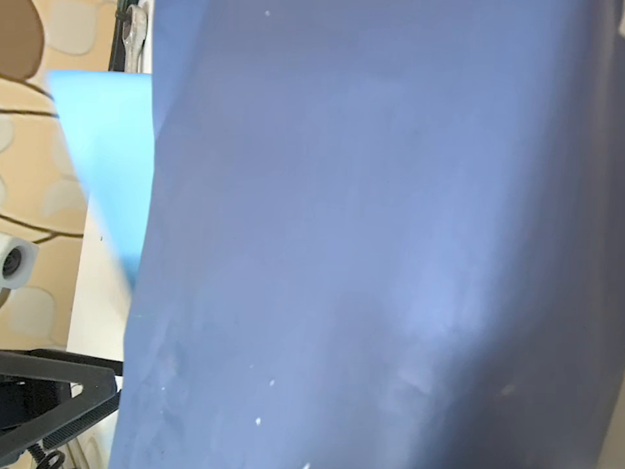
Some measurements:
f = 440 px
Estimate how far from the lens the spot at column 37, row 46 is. 65.7 centimetres
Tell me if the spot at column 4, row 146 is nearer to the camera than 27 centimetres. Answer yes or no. No
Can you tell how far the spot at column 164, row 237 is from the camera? 16.3 centimetres
